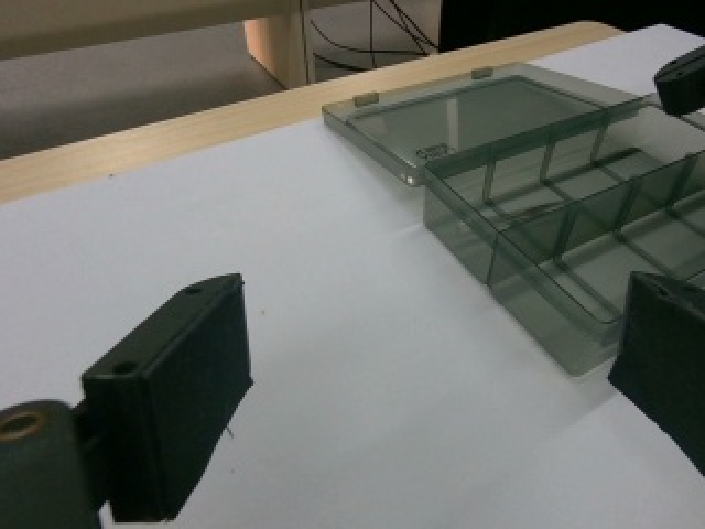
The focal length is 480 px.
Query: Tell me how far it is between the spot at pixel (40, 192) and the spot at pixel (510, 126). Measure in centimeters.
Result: The distance is about 34.6 cm.
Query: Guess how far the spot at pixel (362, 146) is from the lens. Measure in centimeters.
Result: The depth is 33.7 cm.
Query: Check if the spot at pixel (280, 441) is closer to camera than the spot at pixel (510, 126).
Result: Yes.
